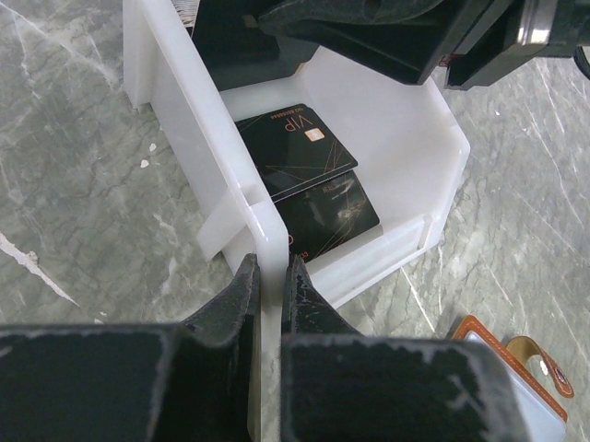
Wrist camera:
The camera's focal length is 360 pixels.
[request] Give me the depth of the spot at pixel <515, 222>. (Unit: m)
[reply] In camera coordinates, the spot at pixel <515, 222> has a depth of 0.296 m.
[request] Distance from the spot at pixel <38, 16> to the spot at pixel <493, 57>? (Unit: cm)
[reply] The spot at pixel <493, 57> and the spot at pixel <38, 16> are 21.9 cm apart.
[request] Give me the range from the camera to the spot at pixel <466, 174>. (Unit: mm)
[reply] Seen from the camera, the spot at pixel <466, 174> lies at a depth of 288 mm.
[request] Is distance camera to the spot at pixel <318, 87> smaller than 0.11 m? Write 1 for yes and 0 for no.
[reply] 0
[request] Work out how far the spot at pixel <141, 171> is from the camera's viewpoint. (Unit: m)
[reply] The range from the camera to the spot at pixel <141, 171> is 0.186 m.
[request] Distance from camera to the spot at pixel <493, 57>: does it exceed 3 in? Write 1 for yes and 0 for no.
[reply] 1
